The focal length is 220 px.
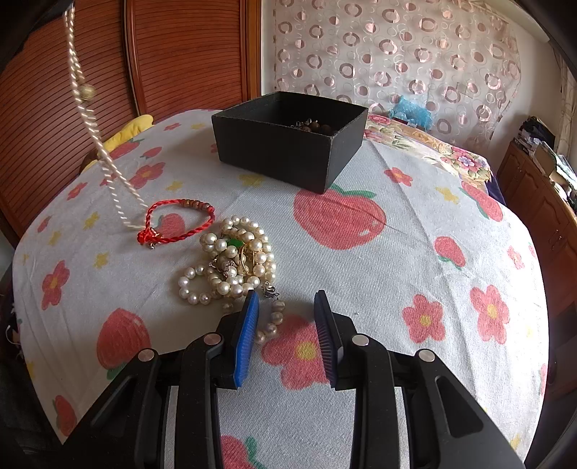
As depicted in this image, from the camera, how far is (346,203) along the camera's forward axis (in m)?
0.185

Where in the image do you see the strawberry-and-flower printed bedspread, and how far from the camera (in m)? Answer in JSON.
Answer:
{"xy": [415, 231], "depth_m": 0.166}

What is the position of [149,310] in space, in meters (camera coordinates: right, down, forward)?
(-0.090, 0.044, 0.120)

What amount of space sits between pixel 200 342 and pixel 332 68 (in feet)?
7.130

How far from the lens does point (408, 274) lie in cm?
14.0

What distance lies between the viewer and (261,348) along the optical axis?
0.362 ft

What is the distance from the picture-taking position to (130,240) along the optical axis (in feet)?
0.514

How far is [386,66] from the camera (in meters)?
1.272

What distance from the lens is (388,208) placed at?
18.3cm

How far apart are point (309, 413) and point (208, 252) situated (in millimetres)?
113

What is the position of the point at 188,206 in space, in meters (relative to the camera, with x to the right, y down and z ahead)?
(-0.087, -0.033, 0.181)

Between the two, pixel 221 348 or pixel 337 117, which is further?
pixel 337 117

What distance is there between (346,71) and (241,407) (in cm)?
216.1

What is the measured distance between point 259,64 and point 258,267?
238.8 cm

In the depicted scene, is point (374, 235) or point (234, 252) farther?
point (374, 235)

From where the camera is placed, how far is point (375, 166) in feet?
0.754

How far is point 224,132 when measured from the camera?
19.3 cm

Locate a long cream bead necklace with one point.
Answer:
(95, 141)

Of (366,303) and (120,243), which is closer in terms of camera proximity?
(366,303)
